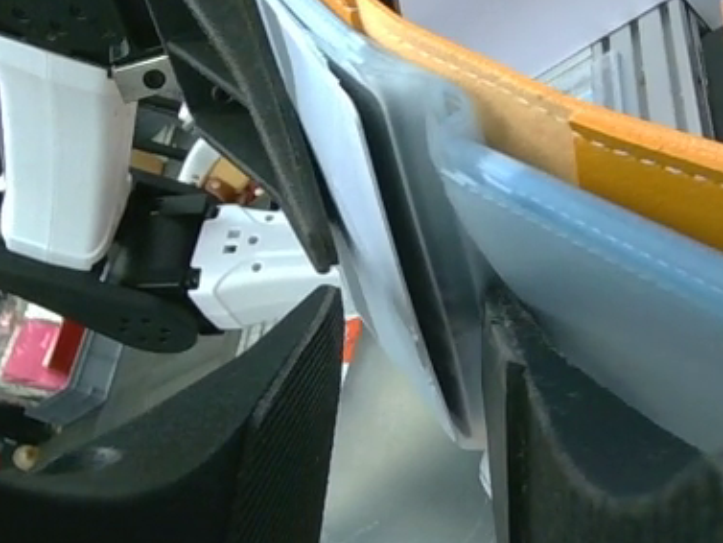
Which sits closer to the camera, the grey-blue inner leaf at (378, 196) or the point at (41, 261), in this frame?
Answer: The grey-blue inner leaf at (378, 196).
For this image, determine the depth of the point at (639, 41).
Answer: 26.1 inches.
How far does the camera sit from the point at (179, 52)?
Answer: 7.9 inches.
